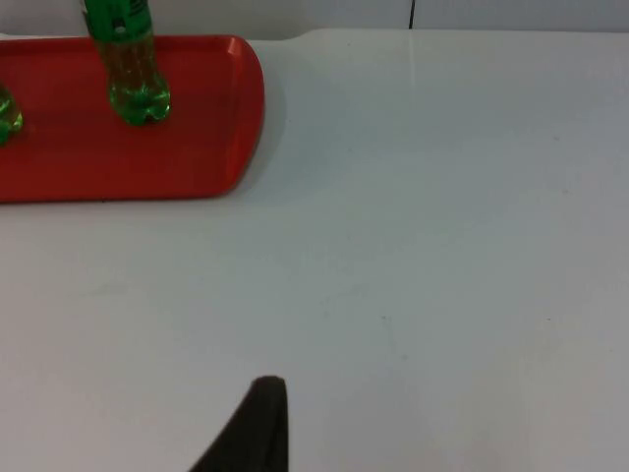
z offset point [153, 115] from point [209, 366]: 0.170 m
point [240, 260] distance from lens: 0.502 m
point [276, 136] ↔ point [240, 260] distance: 0.164 m
